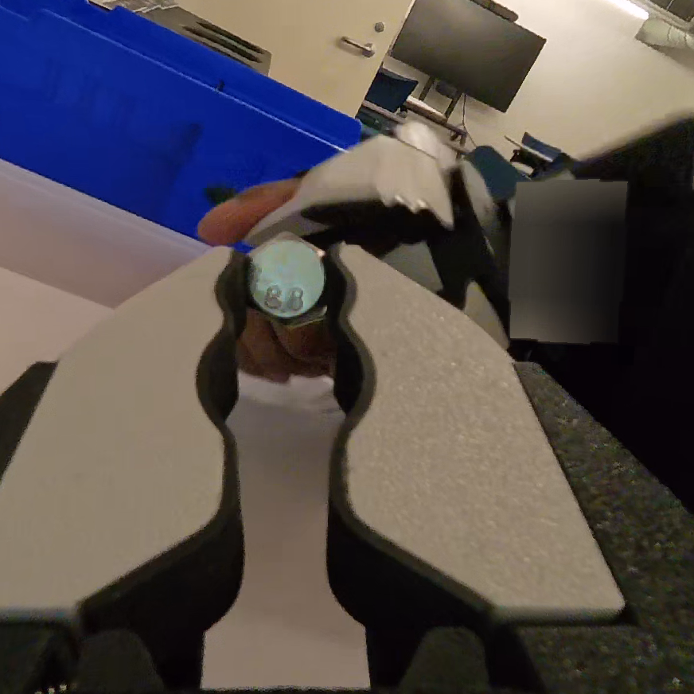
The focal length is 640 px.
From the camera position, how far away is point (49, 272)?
31.4 cm

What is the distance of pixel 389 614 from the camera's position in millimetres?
73

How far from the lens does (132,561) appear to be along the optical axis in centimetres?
6.7

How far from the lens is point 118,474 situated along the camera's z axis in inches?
3.02
